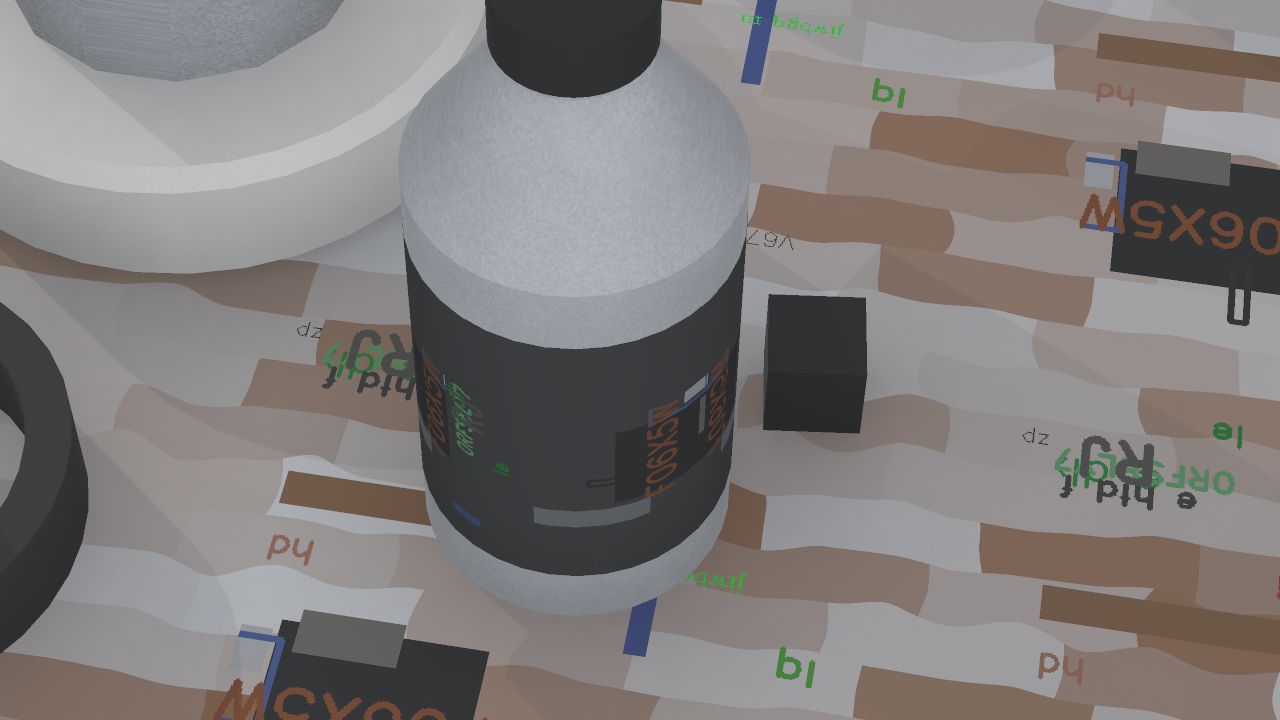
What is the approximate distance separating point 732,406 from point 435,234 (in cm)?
8.7

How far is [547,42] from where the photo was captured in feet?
1.519

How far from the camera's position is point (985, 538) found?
1.916ft

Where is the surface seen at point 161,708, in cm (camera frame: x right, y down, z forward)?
(-9.5, 6.9, 55.7)

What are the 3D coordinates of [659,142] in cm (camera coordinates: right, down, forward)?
(0.3, -3.8, 48.5)

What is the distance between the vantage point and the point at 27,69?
0.613m

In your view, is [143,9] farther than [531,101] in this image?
Yes

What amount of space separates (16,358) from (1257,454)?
0.860 feet

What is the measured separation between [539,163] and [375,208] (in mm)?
151

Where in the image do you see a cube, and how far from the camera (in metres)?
[815,363], 0.585 metres

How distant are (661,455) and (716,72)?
15.6 cm

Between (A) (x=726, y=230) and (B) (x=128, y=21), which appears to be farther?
(B) (x=128, y=21)

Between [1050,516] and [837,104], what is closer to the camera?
[1050,516]

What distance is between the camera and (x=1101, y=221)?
637 mm

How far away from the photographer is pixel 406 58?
2.024 feet

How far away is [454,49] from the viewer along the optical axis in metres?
0.622

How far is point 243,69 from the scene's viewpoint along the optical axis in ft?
2.016

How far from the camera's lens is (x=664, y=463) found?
53.7cm
